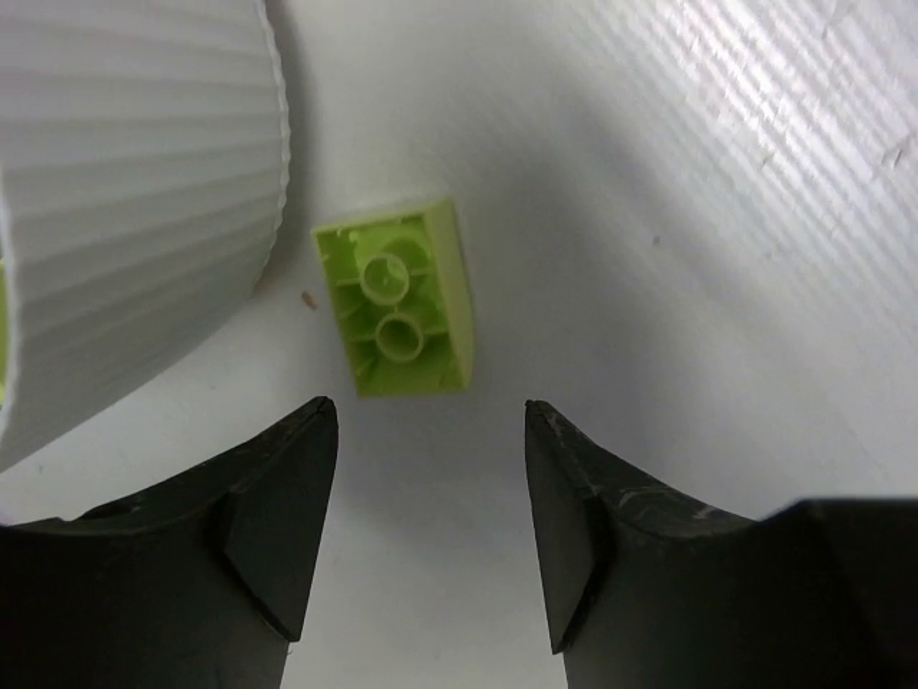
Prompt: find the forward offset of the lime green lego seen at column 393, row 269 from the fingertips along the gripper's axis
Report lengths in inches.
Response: About 0.9 inches.

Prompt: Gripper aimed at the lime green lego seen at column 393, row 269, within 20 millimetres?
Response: no

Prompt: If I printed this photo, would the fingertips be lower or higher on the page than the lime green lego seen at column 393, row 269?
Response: Lower.

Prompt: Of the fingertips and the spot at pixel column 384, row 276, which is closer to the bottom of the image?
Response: The fingertips.

